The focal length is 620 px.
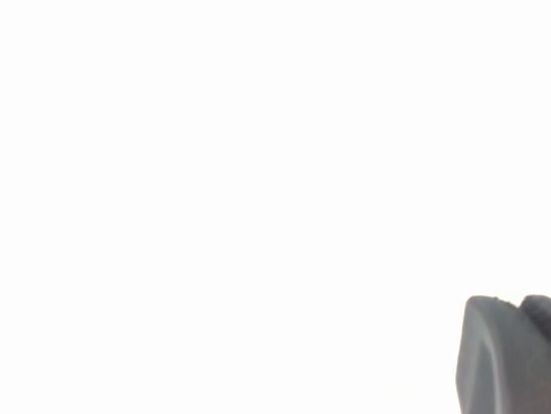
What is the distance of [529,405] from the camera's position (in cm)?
7.5

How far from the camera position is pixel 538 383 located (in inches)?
3.15

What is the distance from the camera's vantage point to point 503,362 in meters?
0.09

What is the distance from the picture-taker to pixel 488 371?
0.302ft

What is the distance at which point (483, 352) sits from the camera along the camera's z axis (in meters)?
0.10
